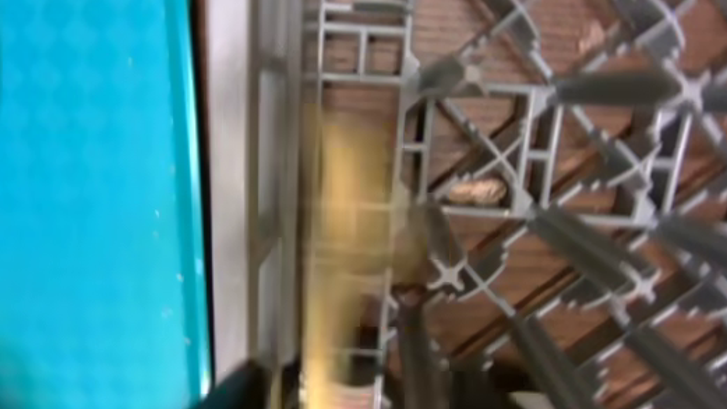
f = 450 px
- From where this photo was taken, how far away is the spot at pixel column 528, row 246? In centimetres, please. Just the number.
= 21.1
- Estimate the true distance between the spot at pixel column 528, row 246 and the yellow spoon located at column 348, row 249. In centimetres, please. Just the number.
= 8.4
- Compute the depth of the yellow spoon located at column 348, row 249 in camera coordinates. In centimetres, please. Just the number.
= 20.6
- How far is the spot at pixel column 521, row 370 from me, looking through this camera? In centimetres, please. Just the number.
= 21.4
